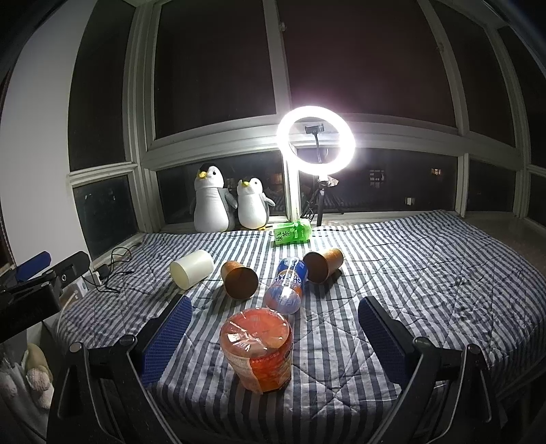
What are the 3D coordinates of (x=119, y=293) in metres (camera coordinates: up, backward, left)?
(-0.153, -0.443, 0.417)

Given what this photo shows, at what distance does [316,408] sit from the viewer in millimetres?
193

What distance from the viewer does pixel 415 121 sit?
676 mm

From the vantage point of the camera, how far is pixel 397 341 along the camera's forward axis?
0.225ft

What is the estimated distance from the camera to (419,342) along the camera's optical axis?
63 mm

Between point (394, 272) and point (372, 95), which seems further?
point (372, 95)

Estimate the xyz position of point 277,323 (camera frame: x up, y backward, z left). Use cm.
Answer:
(-9.8, -22.7, -0.4)

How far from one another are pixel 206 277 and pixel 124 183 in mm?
719

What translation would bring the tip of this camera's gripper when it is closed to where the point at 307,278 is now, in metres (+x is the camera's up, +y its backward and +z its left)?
(-0.056, -0.339, -0.073)

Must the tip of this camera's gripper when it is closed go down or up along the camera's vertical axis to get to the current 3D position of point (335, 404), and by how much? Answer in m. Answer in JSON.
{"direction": "down", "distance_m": 0.173}

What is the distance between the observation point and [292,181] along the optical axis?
832mm

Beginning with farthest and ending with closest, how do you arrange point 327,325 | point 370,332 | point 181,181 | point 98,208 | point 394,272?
point 181,181 → point 98,208 → point 394,272 → point 327,325 → point 370,332

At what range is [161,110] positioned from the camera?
2.508 ft

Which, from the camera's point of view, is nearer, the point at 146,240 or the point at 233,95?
the point at 233,95

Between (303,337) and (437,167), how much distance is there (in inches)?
39.17

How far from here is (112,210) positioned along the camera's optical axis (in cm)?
74.6

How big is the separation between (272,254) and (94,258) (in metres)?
0.733

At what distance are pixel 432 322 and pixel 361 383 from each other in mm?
182

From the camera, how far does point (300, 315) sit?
361mm

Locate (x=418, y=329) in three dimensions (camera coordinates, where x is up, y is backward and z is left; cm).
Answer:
(-15.7, -27.1, -24.4)

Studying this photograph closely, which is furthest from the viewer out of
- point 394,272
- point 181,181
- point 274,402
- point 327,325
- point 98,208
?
point 181,181

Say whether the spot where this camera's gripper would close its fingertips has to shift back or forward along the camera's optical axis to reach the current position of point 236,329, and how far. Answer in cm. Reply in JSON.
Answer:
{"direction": "forward", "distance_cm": 9.1}

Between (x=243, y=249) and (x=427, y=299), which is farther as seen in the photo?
(x=243, y=249)

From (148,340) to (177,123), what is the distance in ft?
3.236

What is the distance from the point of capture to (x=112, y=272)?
55.6 centimetres

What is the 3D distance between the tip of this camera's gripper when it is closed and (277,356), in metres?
0.106

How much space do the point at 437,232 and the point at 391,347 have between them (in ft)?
2.352
